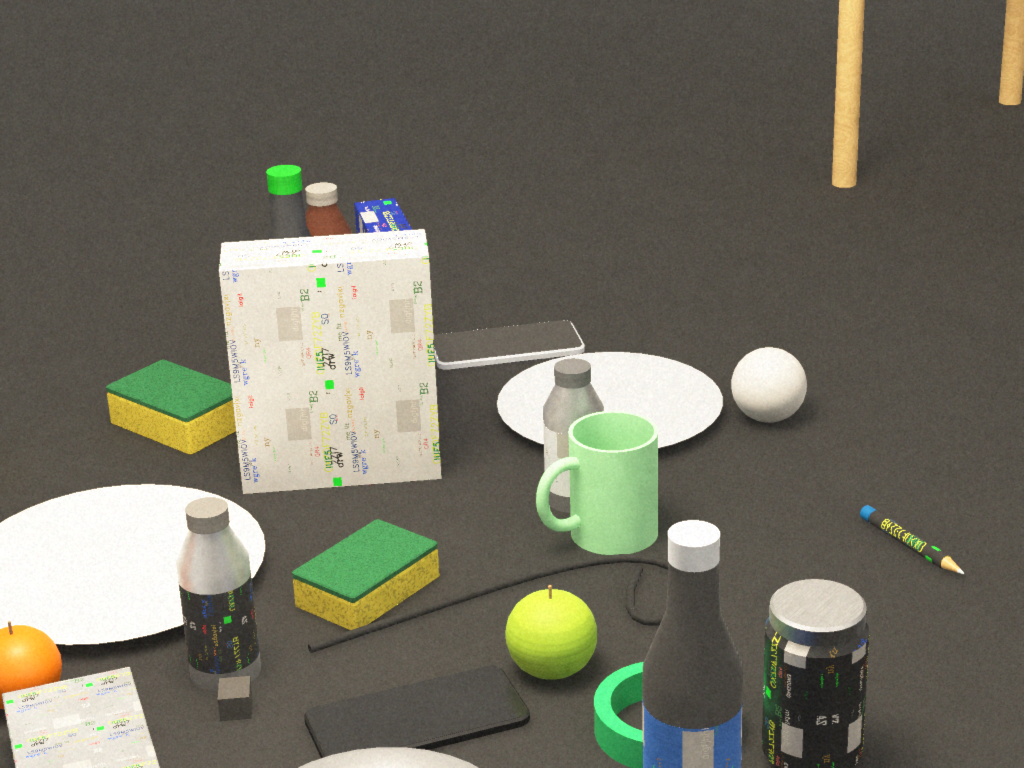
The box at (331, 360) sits 1.62 meters from the camera.
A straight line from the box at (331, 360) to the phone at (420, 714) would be 0.37 meters long.
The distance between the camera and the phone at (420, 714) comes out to 1.36 meters.
